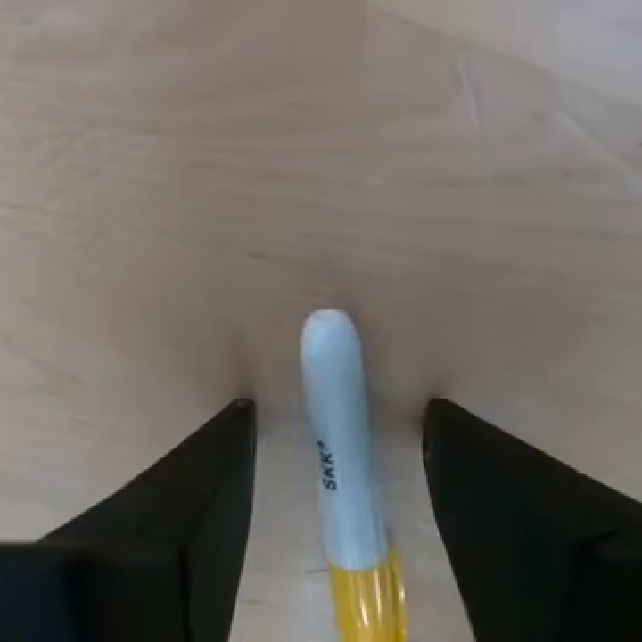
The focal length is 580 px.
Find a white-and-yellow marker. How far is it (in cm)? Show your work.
Position in the image: (355, 541)
Edge pixels: (320, 482), (375, 473)
Span in pixels = √((375 − 320)² + (482 − 473)²) = 56 px
Actual span ≈ 1.1 cm
Depth = focal length × actual span / span in pixels = 580 × 1.1 / 56 = 11.4 cm
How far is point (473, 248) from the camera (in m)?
0.098
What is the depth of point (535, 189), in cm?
9.4
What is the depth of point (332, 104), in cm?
8.8
